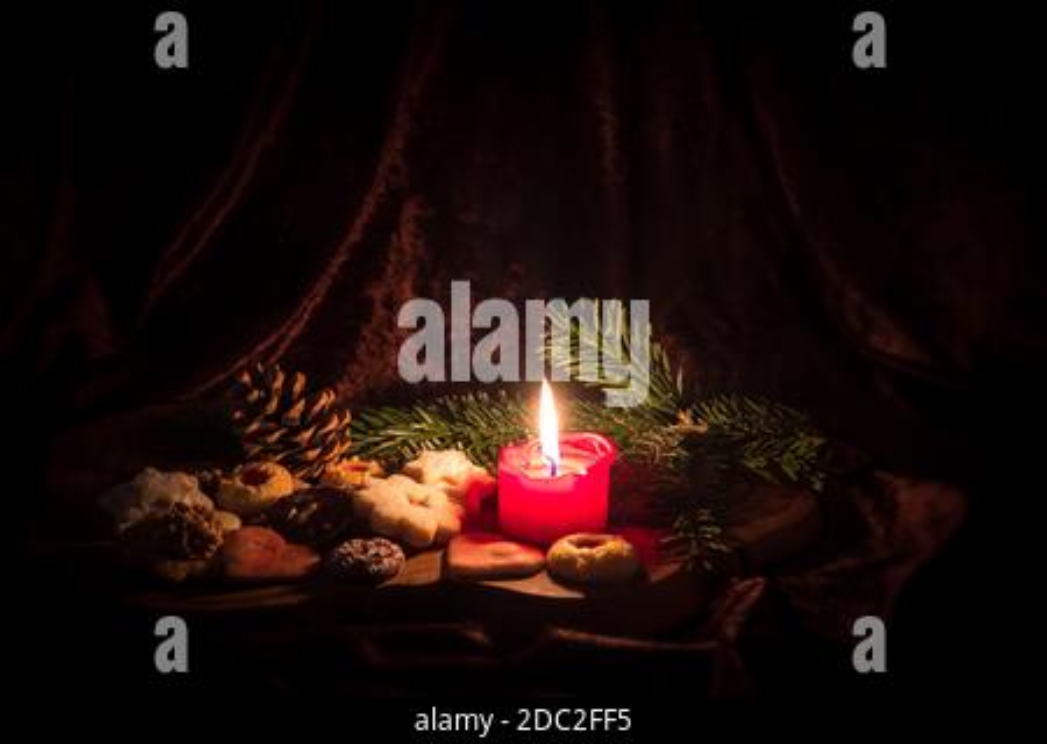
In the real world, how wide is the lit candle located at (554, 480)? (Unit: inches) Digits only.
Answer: 2.2
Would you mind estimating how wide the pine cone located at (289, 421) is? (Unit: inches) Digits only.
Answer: 2.7
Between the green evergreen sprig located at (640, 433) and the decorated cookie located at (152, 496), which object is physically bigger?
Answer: green evergreen sprig
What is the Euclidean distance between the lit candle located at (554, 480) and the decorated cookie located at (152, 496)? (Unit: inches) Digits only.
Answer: 8.2
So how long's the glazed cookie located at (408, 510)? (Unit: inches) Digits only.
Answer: 2.1
